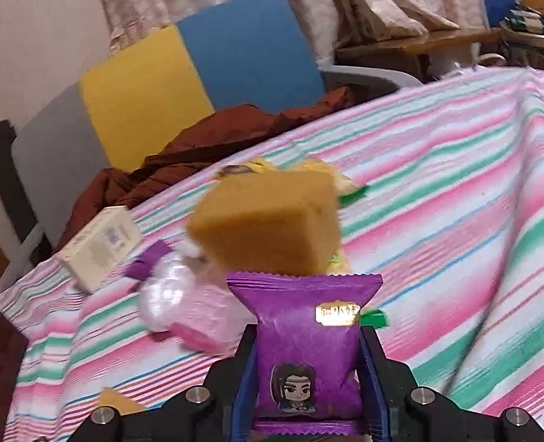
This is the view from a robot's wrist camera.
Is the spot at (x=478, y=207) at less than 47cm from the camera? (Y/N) Y
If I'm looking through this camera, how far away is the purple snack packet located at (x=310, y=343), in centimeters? roughly 9.6cm
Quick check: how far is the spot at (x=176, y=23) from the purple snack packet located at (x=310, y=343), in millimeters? roughly 1134mm
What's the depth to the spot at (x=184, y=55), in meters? roughly 0.907m
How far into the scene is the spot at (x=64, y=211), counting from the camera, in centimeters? roughly 96.1cm
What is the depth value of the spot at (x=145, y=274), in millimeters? roughly 260mm
